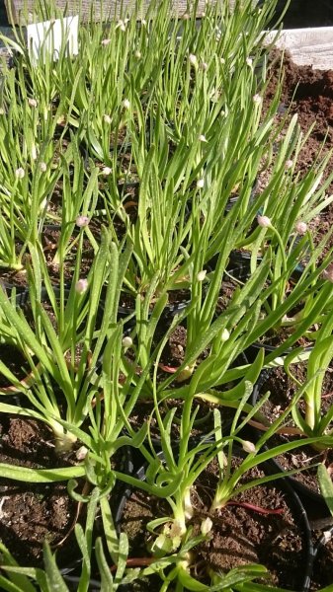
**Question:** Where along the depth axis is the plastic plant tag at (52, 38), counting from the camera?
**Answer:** 875 mm

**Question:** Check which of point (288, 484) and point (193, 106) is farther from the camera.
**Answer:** point (193, 106)

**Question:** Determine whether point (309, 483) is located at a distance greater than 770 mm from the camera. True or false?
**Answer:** false

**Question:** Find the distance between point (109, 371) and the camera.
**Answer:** 516 mm

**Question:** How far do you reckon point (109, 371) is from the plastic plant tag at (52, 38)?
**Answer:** 494 mm

